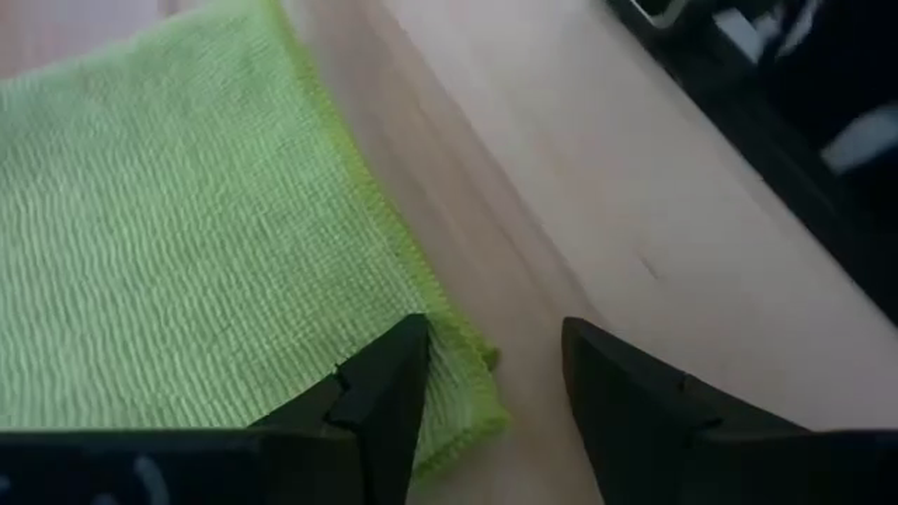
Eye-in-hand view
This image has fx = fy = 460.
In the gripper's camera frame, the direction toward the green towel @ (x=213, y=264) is up.
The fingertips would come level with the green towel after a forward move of 0.006 m.
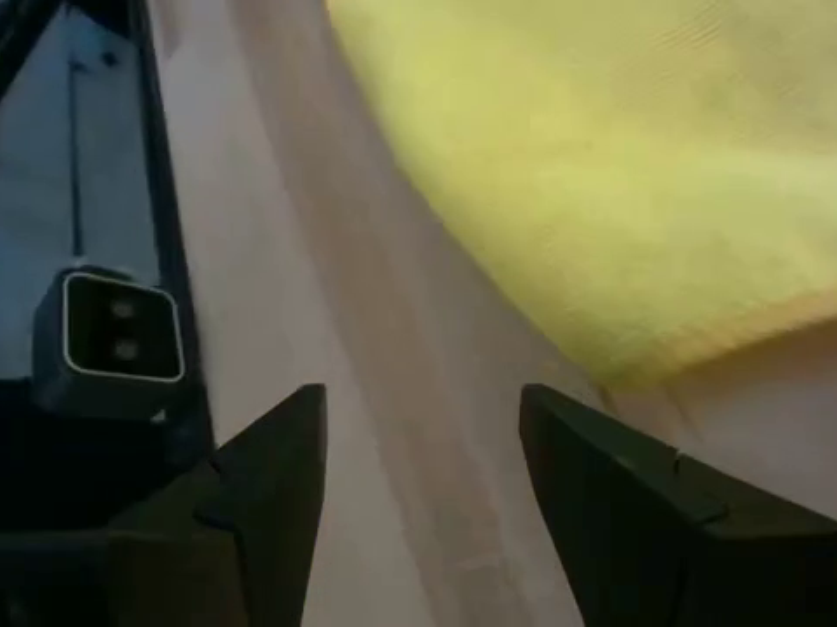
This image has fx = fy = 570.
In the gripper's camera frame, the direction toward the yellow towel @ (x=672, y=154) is up.
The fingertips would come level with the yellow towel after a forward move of 0.039 m.
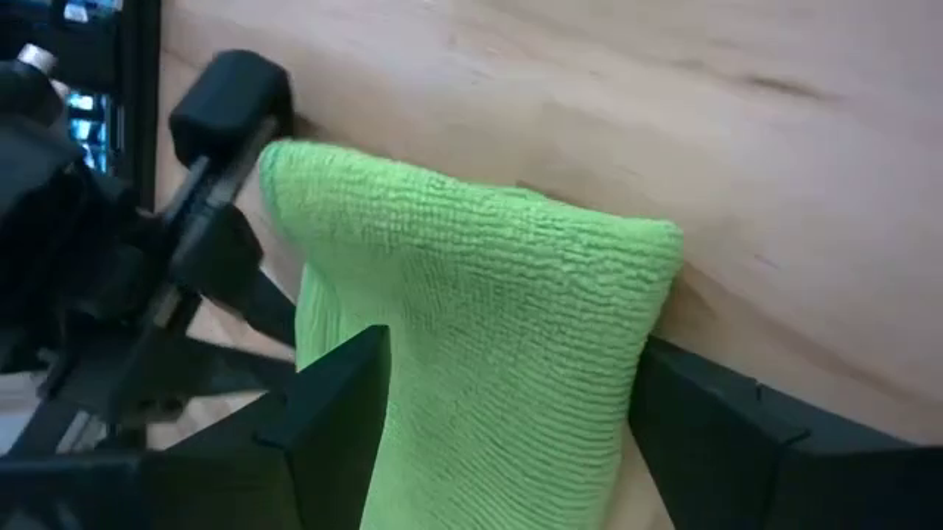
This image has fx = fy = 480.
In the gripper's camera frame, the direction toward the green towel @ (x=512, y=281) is up.
